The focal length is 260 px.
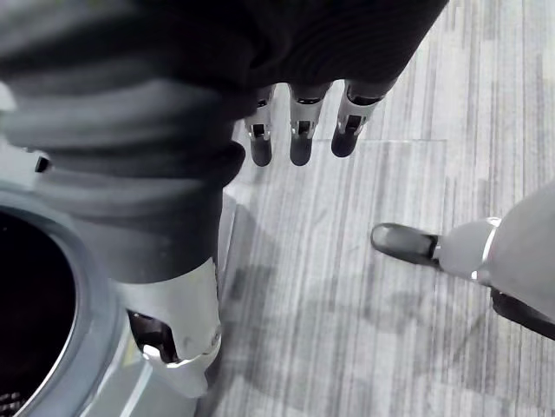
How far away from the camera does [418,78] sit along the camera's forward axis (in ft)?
1.992

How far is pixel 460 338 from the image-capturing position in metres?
0.478

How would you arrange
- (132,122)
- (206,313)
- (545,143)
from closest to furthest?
(132,122) → (206,313) → (545,143)

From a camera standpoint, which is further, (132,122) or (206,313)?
(206,313)

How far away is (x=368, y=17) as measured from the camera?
0.204 feet

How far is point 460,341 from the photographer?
1.566 feet

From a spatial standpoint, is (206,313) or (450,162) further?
(450,162)

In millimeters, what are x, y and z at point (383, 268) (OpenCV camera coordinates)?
(231, 101, 537)

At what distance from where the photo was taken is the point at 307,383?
1.733 ft

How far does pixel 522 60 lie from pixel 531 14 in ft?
0.420

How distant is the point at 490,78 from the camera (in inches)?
22.08

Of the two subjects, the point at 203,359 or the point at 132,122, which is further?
the point at 203,359

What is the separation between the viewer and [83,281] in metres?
0.343

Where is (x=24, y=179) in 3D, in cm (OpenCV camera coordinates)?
(-25.7, -4.1, 26.9)

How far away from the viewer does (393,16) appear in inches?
2.50

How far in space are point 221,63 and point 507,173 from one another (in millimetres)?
667

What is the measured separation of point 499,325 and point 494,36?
24.44 inches

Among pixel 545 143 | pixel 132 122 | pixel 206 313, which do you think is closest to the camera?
pixel 132 122

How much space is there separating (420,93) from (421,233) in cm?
32.5

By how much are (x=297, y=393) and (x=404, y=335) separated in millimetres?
243

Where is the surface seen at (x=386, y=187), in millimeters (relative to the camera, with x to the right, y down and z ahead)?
(252, -69, 571)

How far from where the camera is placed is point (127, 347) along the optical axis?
1.308 ft
